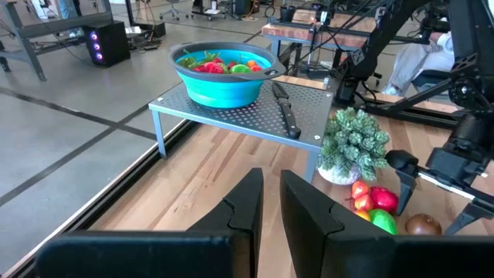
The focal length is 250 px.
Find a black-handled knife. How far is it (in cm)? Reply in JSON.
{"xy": [280, 93], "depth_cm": 51.6}
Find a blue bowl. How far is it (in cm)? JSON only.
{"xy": [220, 91], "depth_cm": 41.5}
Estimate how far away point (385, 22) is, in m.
0.584
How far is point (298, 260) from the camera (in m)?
0.081
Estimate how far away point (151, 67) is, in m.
3.348
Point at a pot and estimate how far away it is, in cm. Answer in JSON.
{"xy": [332, 174], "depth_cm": 47.7}
